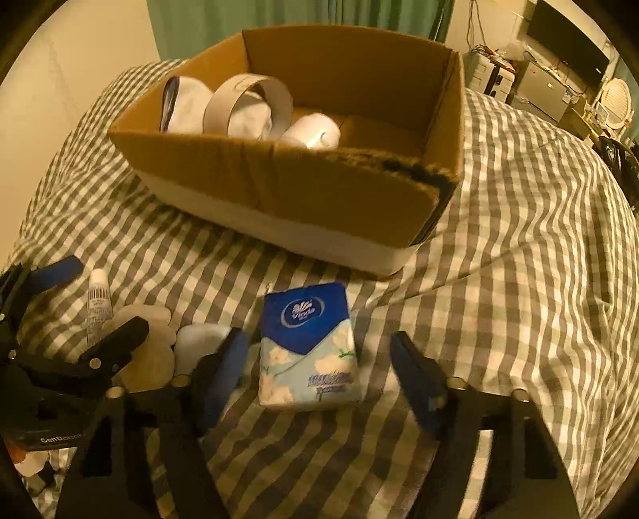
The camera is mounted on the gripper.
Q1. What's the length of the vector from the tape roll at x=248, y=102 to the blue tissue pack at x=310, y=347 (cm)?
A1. 18.3 centimetres

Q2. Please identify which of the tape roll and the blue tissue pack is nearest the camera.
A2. the blue tissue pack

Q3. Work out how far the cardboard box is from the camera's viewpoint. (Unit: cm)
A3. 10.3 centimetres

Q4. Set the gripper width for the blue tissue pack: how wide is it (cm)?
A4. 5.3 centimetres

